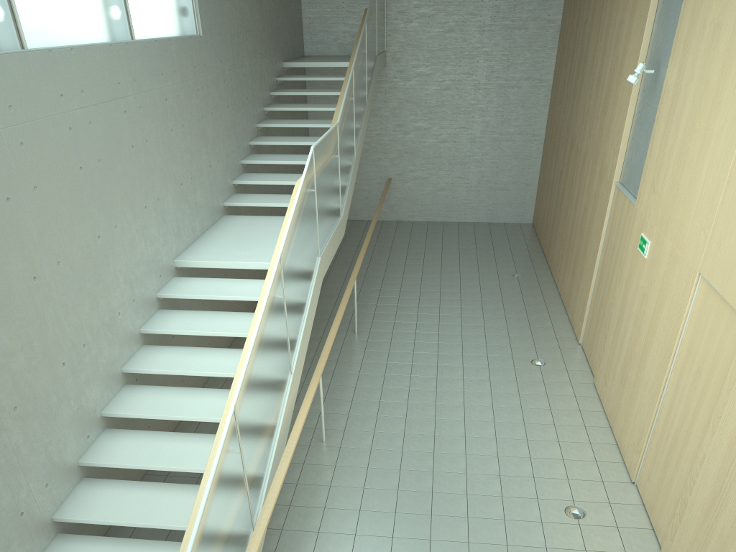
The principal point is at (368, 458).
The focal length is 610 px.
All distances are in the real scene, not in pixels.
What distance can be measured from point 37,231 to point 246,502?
2.35 metres

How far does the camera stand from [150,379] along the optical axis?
6.01 m

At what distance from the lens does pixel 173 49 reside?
6.10 m

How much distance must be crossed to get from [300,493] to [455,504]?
1.44m

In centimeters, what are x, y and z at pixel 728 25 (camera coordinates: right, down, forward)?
(256, -308, 433)

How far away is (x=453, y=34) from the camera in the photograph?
1120 centimetres

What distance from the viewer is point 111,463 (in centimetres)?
480

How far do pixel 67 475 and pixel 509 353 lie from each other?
5542 mm

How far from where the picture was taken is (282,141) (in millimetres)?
8575

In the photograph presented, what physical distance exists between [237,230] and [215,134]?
124cm

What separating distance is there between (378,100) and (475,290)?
4.98 meters

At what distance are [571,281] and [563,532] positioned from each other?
16.6 feet

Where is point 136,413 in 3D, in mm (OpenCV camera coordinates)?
(-1936, -377, 5101)

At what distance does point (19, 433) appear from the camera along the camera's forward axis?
4.13 m

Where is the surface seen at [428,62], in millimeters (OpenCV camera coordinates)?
(1129, -7451, 11492)

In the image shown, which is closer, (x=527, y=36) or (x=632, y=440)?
(x=632, y=440)

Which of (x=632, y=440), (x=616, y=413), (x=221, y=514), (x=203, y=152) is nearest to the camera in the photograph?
(x=221, y=514)

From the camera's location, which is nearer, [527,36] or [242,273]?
[242,273]

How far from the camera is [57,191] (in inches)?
173

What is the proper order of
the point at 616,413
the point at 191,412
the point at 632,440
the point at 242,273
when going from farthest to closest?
the point at 242,273 > the point at 616,413 > the point at 632,440 > the point at 191,412

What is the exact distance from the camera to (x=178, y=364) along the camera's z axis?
5477 mm

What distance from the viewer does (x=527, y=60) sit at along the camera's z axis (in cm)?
1129
